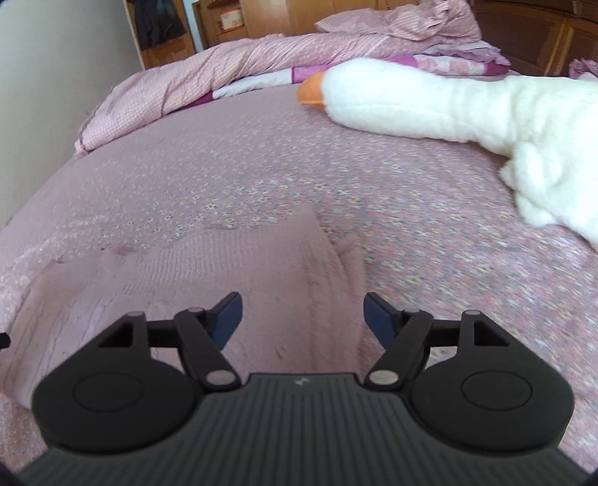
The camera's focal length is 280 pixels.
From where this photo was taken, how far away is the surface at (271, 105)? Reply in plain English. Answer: I'd say 0.66 metres.
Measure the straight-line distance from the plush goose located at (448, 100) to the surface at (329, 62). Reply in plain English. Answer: Close to 0.63 metres.
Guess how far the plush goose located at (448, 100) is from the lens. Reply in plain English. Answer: Close to 0.31 metres.
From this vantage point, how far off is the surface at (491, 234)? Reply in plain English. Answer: 0.23 metres or so.
